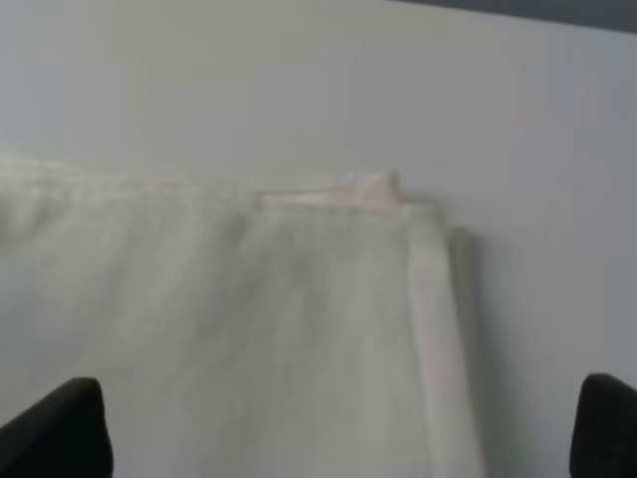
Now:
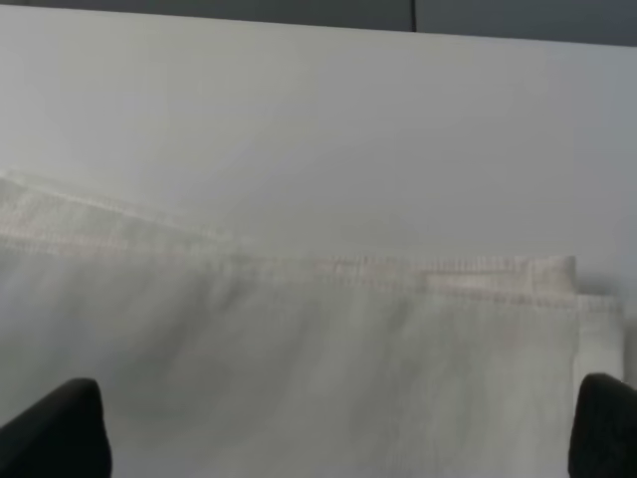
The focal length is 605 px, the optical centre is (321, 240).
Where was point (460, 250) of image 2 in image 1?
[293, 168]
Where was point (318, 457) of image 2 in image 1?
[148, 379]
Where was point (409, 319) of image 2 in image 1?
[244, 234]
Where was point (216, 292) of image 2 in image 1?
[21, 216]
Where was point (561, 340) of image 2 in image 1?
[390, 245]
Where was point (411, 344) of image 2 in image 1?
[247, 258]
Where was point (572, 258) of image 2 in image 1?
[395, 173]
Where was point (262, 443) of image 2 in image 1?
[82, 372]
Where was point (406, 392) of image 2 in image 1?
[243, 305]
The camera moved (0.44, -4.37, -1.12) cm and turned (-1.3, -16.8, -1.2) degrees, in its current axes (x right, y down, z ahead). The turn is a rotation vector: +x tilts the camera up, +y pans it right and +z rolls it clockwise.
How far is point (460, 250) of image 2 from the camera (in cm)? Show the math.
Same point in image 1: (293, 168)
Lens distortion: small
Without the rotation = (293, 168) rotated by (1.3, 16.8, 1.2) degrees = (475, 153)
Disparity in y = 153 − 250 = -97 px
Pixels from centre = 153 − 240 = -87 px
Depth = (focal length × move down − pixels from centre × move ahead) / disparity = (605 × (-4.37) − (-87) × (-1.12)) / (-97) = (-2643.85 − 97.44) / (-97) = -2741.29 / (-97) = 28.3 cm
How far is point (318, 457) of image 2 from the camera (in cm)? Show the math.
Same point in image 1: (148, 379)
Lens distortion: small
Without the rotation = (148, 379) rotated by (1.3, 16.8, 1.2) degrees = (328, 358)
Disparity in y = 358 − 457 = -99 px
Pixels from centre = 358 − 240 = 118 px
Depth = (focal length × move down − pixels from centre × move ahead) / disparity = (605 × (-4.37) − 118 × (-1.12)) / (-99) = (-2643.85 − (-132.16)) / (-99) = -2511.69 / (-99) = 25.4 cm
